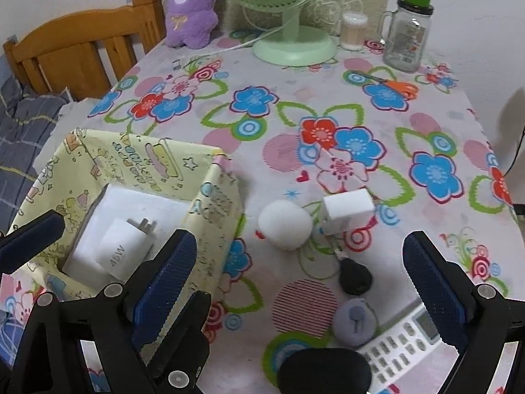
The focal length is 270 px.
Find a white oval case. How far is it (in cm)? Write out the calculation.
Position in the image: (286, 223)
Endpoints: (262, 209), (307, 239)
Span in pixels = √((307 − 262)² + (239 − 209)²) = 54 px
Real span ≈ 5.3 cm
Distance from the camera = focal length × real span ÷ span in pixels = 270 × 5.3 ÷ 54 = 26.5 cm
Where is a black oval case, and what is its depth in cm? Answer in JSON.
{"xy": [323, 378], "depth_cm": 15.7}
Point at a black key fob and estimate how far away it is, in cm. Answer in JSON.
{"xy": [354, 278], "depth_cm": 23.3}
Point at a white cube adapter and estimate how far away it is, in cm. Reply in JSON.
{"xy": [348, 207], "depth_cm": 24.6}
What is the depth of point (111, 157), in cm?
23.9
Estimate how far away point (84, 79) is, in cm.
71.7
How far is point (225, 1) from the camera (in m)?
0.561
